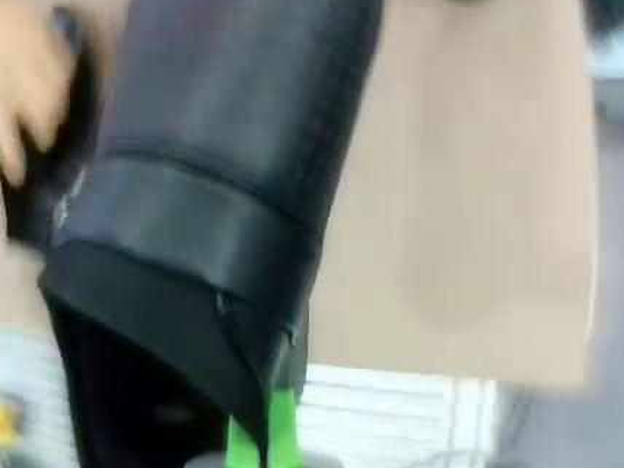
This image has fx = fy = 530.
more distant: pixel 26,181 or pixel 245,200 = Pixel 26,181.
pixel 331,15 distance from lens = 5 inches.
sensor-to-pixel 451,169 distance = 16 inches.
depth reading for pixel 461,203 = 16 inches.
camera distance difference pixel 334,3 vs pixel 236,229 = 1 inch.
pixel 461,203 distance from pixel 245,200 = 13 inches.
